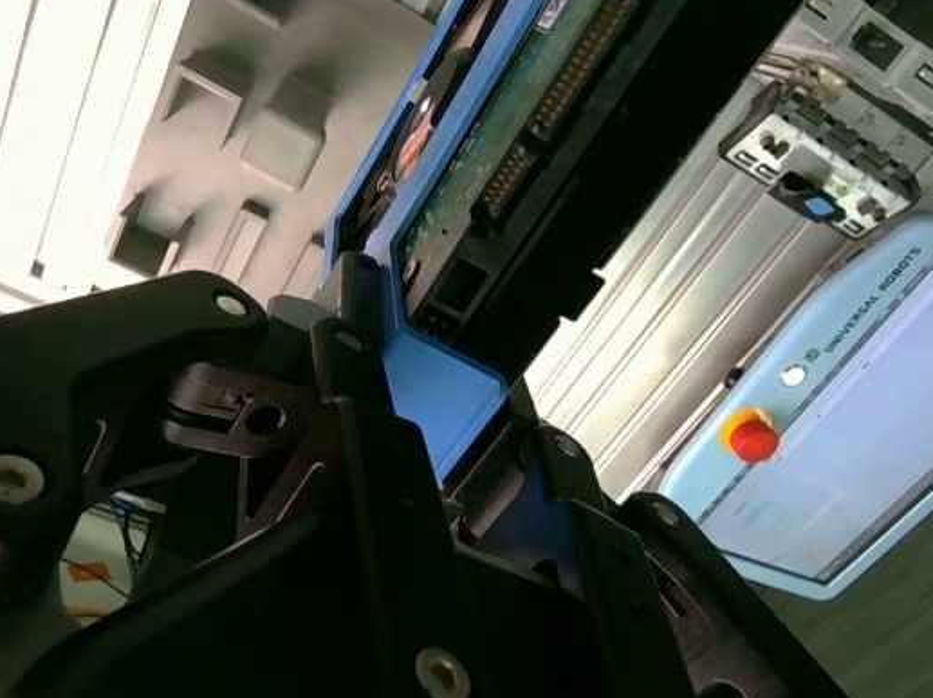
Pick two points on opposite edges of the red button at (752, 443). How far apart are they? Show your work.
Real span ≈ 2.8 cm
Endpoints: (739, 457), (770, 427)
Apparent span = √((770 - 739)² + (457 - 427)²) = 43 px
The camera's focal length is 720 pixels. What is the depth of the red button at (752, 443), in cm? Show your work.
Distance = focal length × real span / apparent span = 720 × 2.8 / 43 = 46.9 cm
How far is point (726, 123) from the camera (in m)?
0.435
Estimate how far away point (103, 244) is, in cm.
47.1
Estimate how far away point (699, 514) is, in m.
0.544
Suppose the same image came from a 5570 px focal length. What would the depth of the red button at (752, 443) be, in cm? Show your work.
Distance = focal length × real span / apparent span = 5570 × 2.8 / 43 = 362.7 cm
